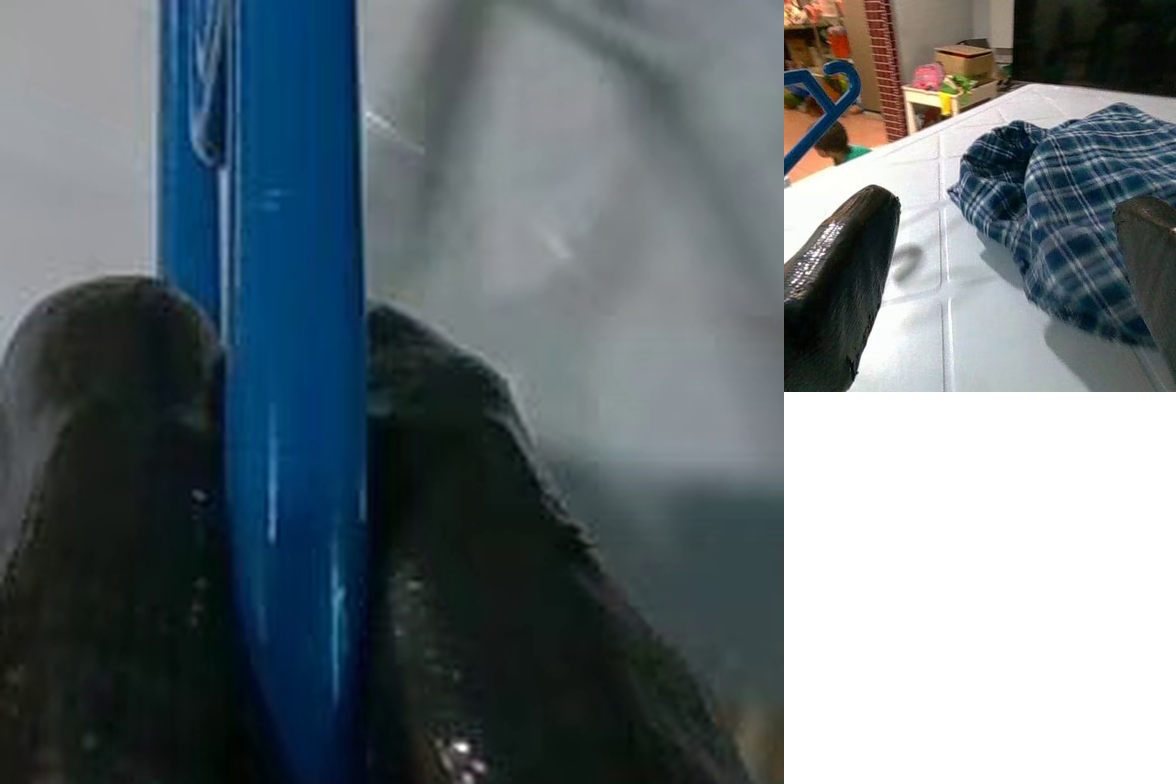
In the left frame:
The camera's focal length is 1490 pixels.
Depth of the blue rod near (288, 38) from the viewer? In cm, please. The z-distance from the camera to the blue rod near (288, 38) is 7.8 cm.
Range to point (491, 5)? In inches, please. Point (491, 5) is at a depth of 11.3 in.
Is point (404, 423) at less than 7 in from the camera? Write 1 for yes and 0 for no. 1
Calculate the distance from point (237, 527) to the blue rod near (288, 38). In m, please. The real-world distance between point (237, 527) and the blue rod near (288, 38) is approximately 0.027 m.
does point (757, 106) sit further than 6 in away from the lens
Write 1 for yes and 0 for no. 1
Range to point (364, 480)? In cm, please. The range from the camera to point (364, 480) is 7.0 cm.
